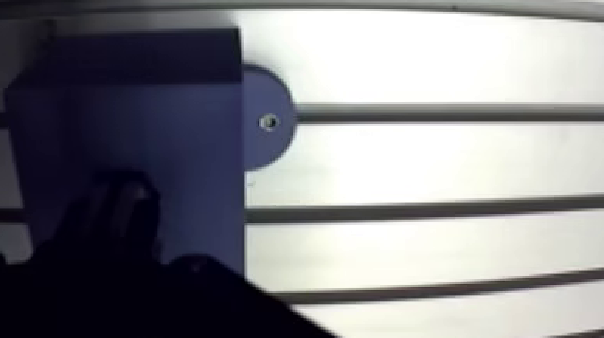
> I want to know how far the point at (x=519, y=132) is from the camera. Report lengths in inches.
10.5 in
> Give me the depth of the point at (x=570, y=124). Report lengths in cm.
26.9 cm
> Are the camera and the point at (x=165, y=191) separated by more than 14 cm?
Yes
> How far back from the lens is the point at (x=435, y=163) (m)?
0.270 m
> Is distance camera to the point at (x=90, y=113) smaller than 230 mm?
Yes
